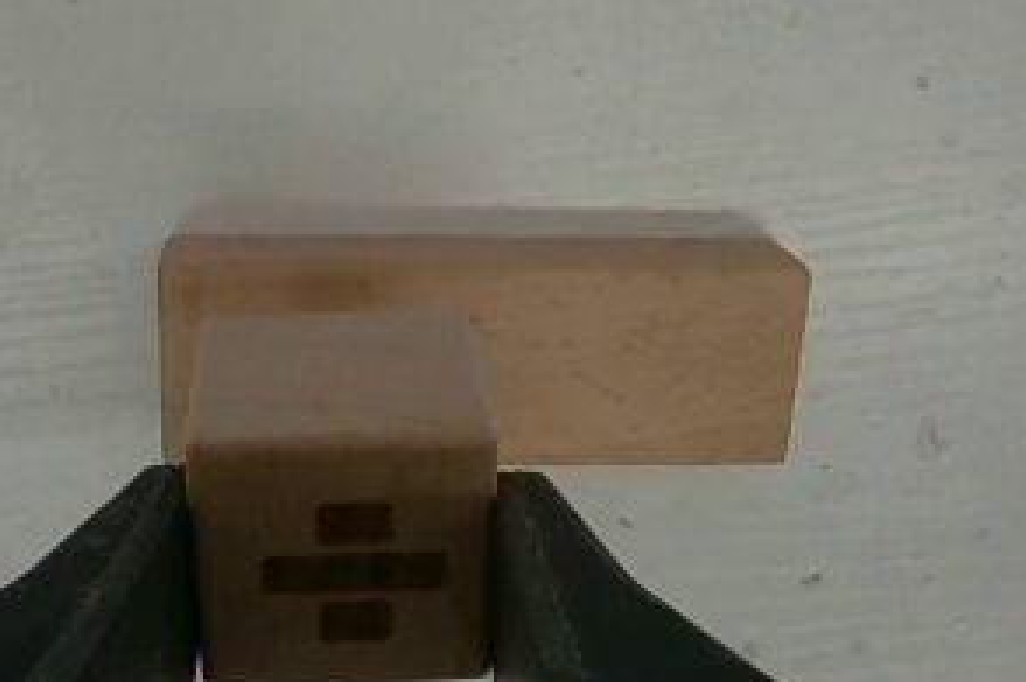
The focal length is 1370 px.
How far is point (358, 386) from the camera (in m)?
0.14
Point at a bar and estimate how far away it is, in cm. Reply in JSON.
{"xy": [639, 334], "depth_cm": 19.0}
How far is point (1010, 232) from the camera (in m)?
0.20
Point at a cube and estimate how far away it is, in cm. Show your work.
Pixel: (344, 417)
Edge pixels: (192, 504), (496, 492)
Apparent span = sqrt((496 - 192)^2 + (504 - 492)^2) = 304 px
Actual span ≈ 2.9 cm
Depth = focal length * actual span / apparent span = 1370 * 2.9 / 304 = 13.1 cm
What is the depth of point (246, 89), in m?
0.19
